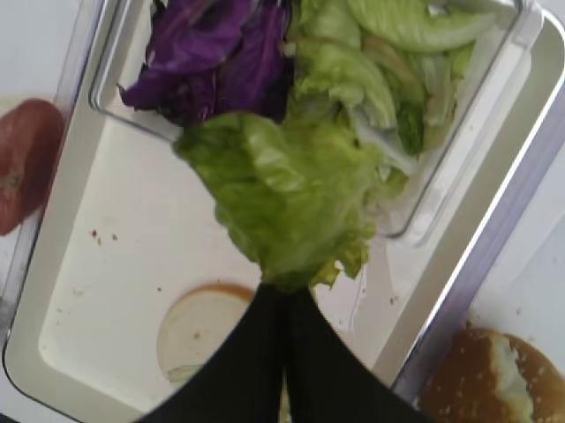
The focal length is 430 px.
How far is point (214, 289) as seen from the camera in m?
0.292

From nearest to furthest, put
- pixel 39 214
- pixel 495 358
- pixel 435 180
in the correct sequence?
1. pixel 495 358
2. pixel 435 180
3. pixel 39 214

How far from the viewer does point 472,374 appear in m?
0.222

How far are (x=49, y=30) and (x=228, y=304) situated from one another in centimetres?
21.4

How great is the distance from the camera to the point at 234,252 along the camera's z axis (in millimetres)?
295

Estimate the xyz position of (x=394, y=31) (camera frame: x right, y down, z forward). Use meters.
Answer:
(0.057, -0.087, 0.226)

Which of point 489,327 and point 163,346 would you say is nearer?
point 489,327

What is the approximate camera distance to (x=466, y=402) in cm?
21.8

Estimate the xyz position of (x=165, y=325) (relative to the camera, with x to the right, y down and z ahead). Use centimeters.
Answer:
(-8.2, 8.8, 29.8)

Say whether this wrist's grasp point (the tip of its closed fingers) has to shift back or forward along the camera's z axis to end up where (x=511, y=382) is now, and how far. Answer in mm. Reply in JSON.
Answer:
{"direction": "forward", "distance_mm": 91}

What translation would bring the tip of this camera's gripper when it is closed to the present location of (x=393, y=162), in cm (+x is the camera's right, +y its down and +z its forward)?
(6.1, -5.3, 12.3)

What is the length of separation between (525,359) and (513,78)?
0.508 ft

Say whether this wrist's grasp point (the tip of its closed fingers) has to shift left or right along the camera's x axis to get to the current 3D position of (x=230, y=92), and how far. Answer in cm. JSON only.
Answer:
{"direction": "left", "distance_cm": 3.0}

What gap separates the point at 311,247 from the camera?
0.112 metres

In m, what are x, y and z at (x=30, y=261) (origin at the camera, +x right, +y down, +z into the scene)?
(-0.175, 0.043, 0.298)

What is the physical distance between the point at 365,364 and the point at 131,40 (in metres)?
0.263

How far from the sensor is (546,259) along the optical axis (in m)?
0.265

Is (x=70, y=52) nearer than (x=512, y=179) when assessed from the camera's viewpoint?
No

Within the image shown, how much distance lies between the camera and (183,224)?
0.975 feet

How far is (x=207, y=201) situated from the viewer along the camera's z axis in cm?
29.2

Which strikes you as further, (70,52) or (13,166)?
(70,52)

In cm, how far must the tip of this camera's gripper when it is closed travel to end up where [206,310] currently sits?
18.4

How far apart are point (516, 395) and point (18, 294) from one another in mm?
321

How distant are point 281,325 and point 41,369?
31.5 cm

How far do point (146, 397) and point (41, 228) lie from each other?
0.147 m

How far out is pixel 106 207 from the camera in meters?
0.305

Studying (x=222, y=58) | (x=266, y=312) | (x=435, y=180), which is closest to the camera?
(x=266, y=312)
